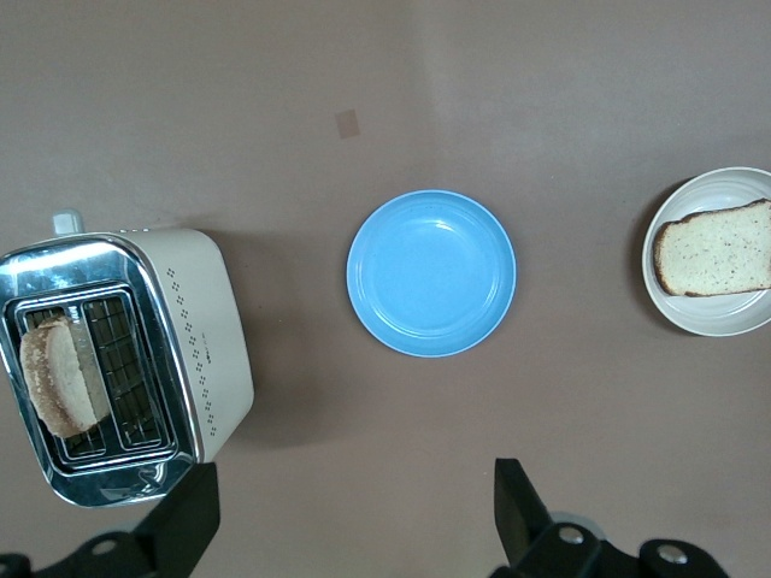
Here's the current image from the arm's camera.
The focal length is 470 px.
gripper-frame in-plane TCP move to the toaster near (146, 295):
20 centimeters to the left, 4 centimeters up
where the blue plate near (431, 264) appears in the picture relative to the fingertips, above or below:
above
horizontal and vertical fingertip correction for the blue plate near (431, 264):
6 centimeters to the right, 6 centimeters up
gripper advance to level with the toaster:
24 centimeters
